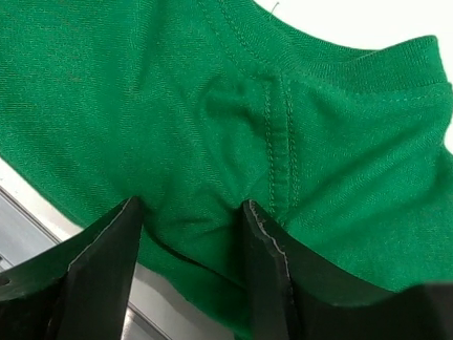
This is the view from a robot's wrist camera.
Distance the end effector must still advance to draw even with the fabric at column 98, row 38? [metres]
The fabric at column 98, row 38: 0.046 metres.
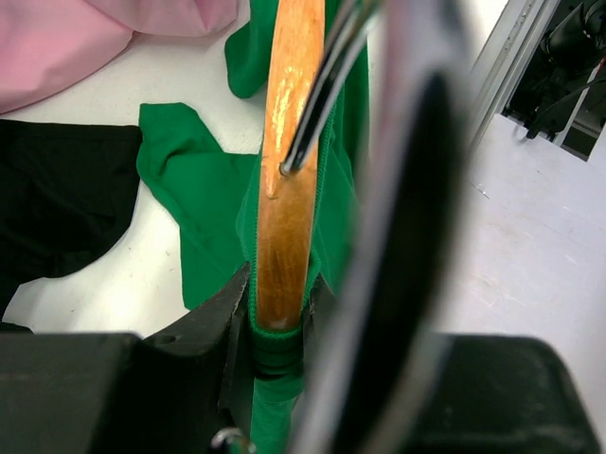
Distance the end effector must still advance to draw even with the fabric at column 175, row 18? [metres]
The fabric at column 175, row 18: 0.352 metres.
